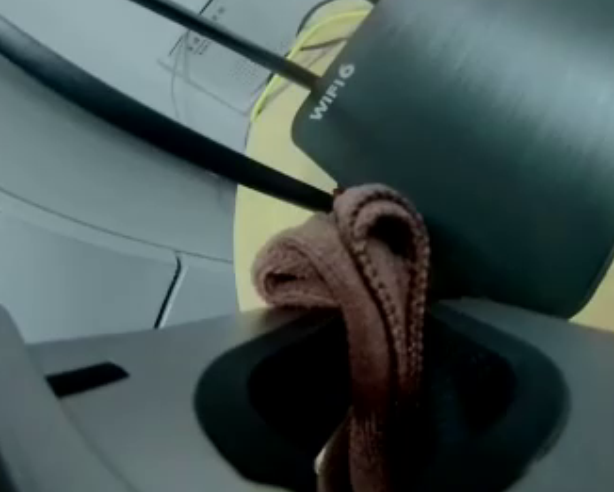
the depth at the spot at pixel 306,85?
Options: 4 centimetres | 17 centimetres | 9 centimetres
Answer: 17 centimetres
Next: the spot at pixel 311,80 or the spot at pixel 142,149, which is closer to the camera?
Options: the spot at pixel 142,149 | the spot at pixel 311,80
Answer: the spot at pixel 311,80
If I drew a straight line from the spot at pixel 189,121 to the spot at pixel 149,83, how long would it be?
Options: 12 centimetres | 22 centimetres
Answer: 12 centimetres
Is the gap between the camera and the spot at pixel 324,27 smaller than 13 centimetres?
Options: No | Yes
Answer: No
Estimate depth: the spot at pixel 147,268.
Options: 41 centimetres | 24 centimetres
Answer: 41 centimetres
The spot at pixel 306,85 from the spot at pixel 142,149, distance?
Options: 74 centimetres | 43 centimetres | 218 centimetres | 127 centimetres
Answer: 74 centimetres
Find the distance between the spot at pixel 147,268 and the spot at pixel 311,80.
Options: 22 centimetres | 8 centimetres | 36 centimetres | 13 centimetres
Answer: 36 centimetres
